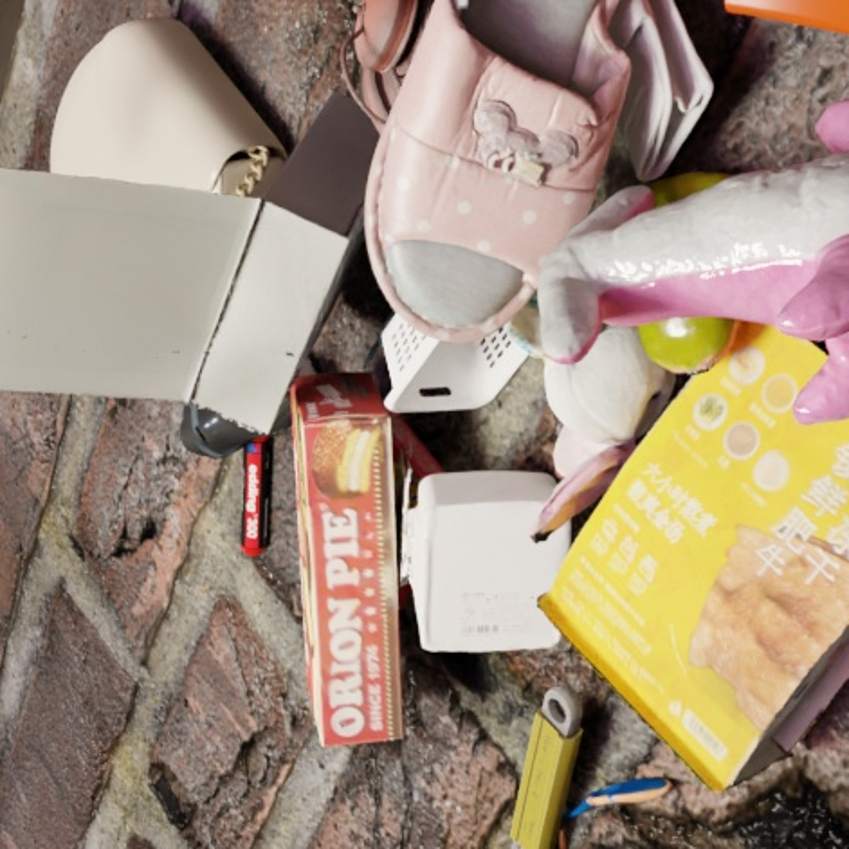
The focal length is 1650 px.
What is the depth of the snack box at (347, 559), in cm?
113.1
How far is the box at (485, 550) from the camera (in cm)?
108.8
